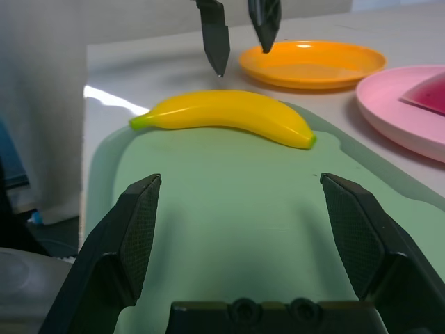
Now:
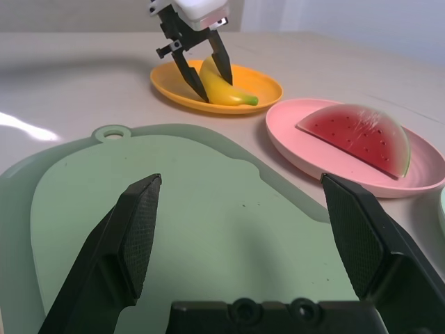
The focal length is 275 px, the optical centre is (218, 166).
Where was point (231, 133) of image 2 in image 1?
[317, 107]
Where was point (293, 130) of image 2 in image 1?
[395, 103]
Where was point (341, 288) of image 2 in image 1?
hidden
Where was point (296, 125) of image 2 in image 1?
[401, 98]
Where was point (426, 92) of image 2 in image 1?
out of view
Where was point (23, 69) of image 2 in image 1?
[137, 64]
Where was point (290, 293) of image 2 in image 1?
hidden
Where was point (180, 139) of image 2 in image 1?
hidden
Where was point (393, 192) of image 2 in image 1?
out of view
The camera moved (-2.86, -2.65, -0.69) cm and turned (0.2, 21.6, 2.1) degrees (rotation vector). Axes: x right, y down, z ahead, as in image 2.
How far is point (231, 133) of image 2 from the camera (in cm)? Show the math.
Match in image 1: (317, 107)
Lens distortion: small
With the camera's turn undone = (317, 107) rotated by (-0.2, -21.6, -2.1) degrees = (207, 110)
Shift in x = 207 - 231 = -24 px
Pixels from centre = 207 - 218 = -11 px
Depth = (focal length · move right - pixels from centre · move ahead) / shift = (275 · (-2.86) - (-11) · (-0.69)) / (-24) = (-786.5 - 7.59) / (-24) = -794.09 / (-24) = 33.1 cm
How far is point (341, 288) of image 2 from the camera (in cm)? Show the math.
Match in image 1: hidden, so can't triangulate
Depth by eye ≈ 17.9 cm
